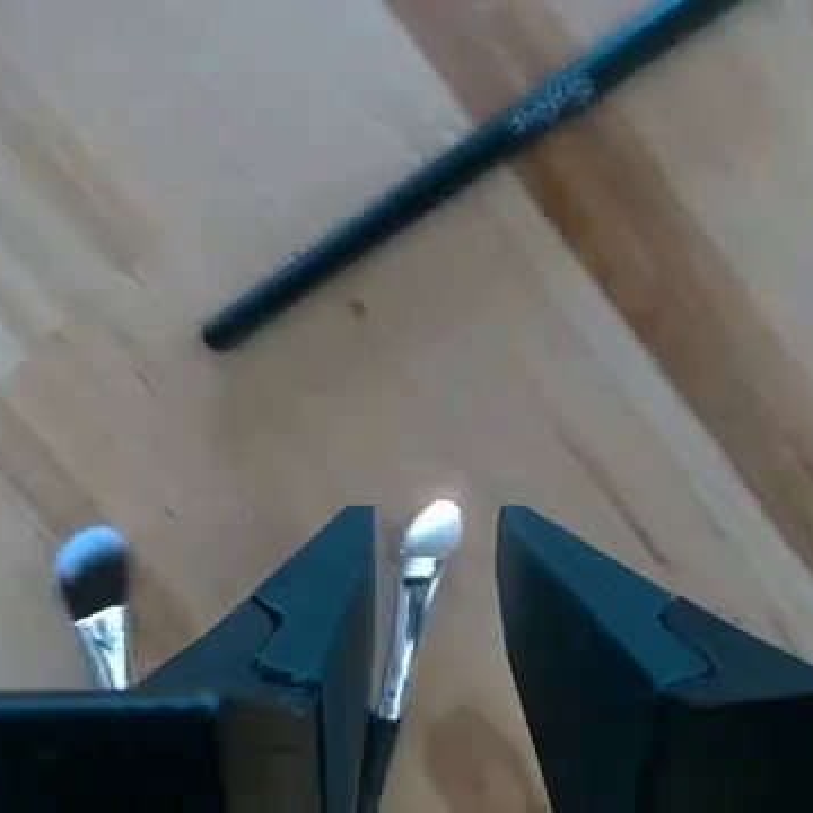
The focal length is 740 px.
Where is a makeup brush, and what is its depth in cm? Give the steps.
Position in the image: (95, 552)
Opposite edges: (69, 609), (128, 608)
Apparent size = √((128 − 69)² + (609 − 608)²) = 59 px
True size ≈ 1.1 cm
Distance from the camera = focal length × true size / apparent size = 740 × 1.1 / 59 = 13.8 cm
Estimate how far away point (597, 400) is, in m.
0.114
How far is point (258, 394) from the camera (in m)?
0.119
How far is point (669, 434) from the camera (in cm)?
11.4
